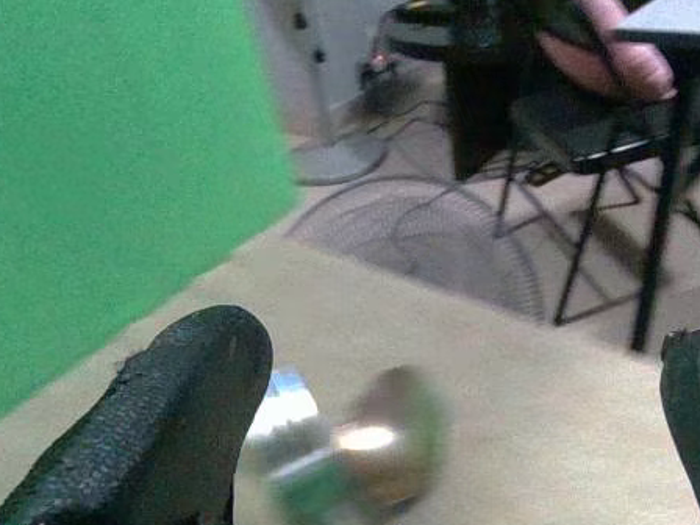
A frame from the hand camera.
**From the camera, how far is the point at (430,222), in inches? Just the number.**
32.4

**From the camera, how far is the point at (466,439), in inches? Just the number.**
9.4

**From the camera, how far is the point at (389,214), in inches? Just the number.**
31.6

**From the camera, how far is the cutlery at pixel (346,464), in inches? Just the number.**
9.0

